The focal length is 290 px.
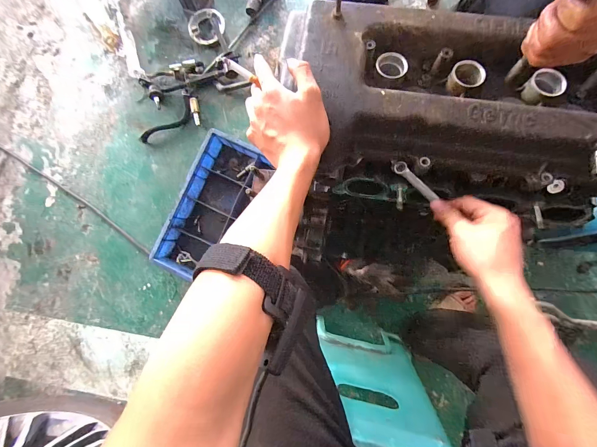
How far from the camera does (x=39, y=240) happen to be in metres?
0.958

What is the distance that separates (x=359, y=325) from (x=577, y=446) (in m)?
0.672

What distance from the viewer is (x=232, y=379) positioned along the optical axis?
15.9cm

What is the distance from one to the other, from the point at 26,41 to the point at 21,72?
0.377 feet

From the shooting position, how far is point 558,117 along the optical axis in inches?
11.98

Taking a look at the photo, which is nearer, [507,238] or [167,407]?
[167,407]

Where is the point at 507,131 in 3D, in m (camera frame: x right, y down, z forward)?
(0.224, -0.099, 0.312)

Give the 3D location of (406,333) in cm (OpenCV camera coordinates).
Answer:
(32.5, 33.2, 87.3)

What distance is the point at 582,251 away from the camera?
868mm

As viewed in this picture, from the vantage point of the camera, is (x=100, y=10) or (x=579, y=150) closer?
(x=579, y=150)

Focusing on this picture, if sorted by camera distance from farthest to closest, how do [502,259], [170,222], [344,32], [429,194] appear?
[170,222], [429,194], [344,32], [502,259]

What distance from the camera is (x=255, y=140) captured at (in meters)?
0.337

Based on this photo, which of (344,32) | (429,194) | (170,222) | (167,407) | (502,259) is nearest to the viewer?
(167,407)

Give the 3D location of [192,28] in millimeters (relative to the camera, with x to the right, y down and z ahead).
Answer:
(-351, -644, 960)

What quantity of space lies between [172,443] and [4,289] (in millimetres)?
1164

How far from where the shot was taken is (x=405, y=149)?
35.4 centimetres

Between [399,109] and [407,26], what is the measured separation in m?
0.097

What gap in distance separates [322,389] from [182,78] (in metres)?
0.979

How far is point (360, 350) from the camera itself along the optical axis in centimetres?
74.4

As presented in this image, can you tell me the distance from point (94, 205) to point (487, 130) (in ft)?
3.539

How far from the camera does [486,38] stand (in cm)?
32.5

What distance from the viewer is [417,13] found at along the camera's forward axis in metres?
0.329

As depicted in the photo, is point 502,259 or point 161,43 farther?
point 161,43
